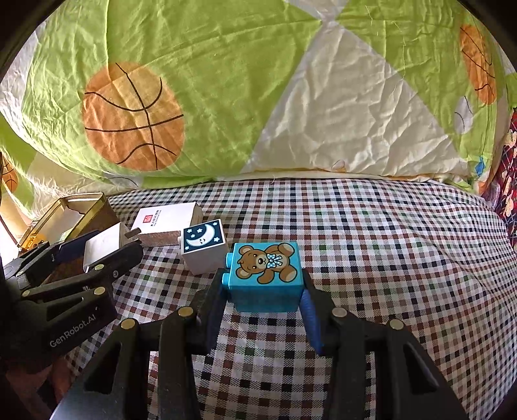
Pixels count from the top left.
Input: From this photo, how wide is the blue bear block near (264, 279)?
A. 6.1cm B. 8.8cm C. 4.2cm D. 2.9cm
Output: C
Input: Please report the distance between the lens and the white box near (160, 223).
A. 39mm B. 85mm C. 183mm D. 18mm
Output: C
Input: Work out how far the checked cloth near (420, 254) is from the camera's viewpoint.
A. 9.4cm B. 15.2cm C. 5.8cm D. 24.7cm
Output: B
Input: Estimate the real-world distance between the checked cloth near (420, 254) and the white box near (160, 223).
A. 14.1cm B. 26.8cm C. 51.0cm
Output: B
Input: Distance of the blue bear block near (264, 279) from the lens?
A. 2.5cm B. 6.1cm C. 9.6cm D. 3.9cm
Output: C
